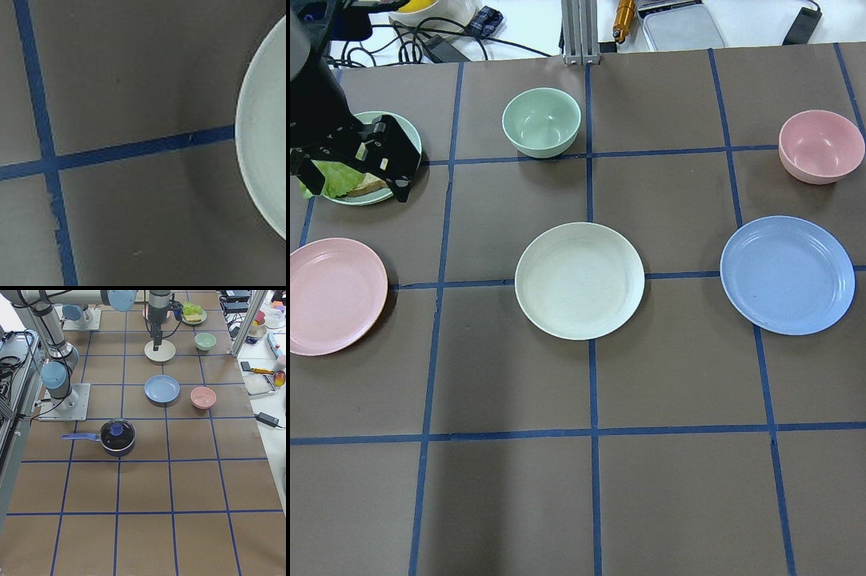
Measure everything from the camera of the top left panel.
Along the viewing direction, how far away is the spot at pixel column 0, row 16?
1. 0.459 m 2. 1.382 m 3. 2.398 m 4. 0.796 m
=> 1. 0.459 m
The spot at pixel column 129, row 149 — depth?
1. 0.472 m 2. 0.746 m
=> 1. 0.472 m
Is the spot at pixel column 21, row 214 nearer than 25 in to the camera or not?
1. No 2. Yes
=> 2. Yes
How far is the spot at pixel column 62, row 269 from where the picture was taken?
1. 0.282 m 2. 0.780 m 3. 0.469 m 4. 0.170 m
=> 3. 0.469 m
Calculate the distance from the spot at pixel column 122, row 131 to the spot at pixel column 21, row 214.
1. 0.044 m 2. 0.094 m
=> 2. 0.094 m
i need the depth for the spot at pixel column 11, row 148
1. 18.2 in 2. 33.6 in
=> 1. 18.2 in
